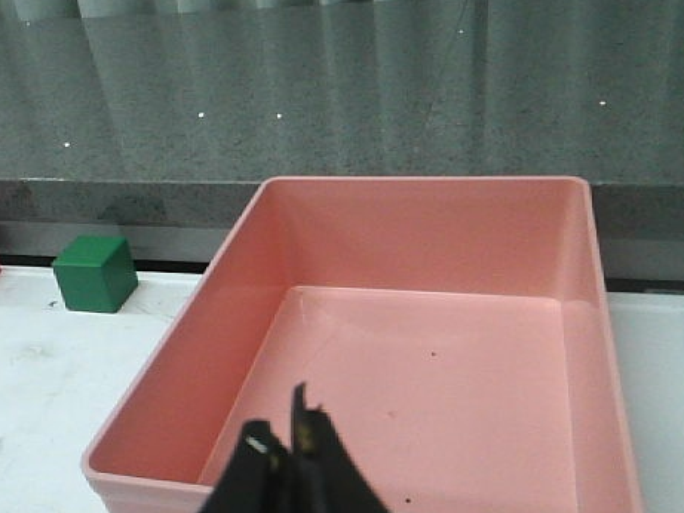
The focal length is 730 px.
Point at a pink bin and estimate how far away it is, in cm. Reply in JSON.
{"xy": [435, 309], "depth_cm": 57.3}
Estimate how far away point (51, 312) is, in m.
0.647
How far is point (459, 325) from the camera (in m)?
0.554
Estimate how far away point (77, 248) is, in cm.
63.5
